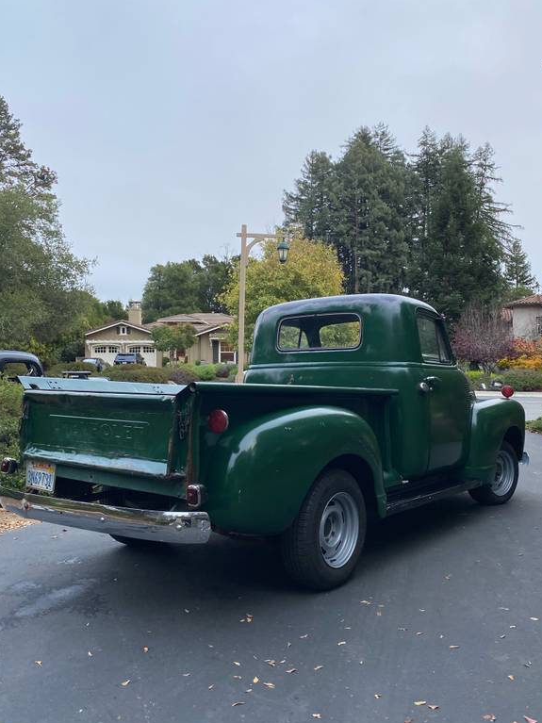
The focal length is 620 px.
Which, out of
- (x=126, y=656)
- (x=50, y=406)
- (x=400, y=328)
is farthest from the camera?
(x=400, y=328)

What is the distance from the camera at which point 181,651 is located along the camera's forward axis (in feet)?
10.6

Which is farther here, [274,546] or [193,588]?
[274,546]

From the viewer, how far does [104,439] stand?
3.75 metres

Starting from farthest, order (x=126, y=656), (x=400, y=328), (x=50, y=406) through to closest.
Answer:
(x=400, y=328), (x=50, y=406), (x=126, y=656)

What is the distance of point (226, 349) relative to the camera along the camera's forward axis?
2214 inches

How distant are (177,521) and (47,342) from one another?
1274 inches

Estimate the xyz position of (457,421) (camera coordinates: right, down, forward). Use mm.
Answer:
(1674, 541, 5534)

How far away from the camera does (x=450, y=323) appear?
4812 centimetres

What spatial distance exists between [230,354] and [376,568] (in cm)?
5223

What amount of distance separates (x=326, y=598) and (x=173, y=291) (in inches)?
2974

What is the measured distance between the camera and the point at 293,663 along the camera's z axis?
10.2 feet

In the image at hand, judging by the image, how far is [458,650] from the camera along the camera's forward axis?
3192 millimetres

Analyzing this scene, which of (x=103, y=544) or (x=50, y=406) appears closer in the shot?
(x=50, y=406)

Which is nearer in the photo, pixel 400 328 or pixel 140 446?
pixel 140 446

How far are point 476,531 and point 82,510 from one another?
3.57 meters

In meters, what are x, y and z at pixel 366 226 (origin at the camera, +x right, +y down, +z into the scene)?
(8.30, -11.73, 54.30)

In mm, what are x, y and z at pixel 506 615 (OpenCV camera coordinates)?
(1405, 1512, 3645)

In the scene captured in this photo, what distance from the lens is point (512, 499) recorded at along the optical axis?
6.99 meters

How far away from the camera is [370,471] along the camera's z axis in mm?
4277

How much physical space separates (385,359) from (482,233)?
49.2 metres

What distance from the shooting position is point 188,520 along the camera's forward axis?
3.23 m

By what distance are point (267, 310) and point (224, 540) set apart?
7.20 ft
